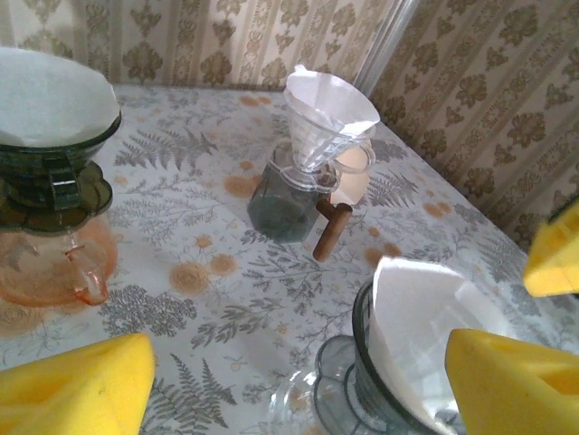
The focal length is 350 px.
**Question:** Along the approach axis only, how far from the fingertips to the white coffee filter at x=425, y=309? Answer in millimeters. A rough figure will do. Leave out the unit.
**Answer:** 116

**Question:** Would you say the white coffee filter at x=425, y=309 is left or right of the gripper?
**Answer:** right

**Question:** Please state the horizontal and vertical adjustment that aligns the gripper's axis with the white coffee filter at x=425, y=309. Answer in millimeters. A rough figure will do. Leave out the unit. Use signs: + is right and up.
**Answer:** 87, -86

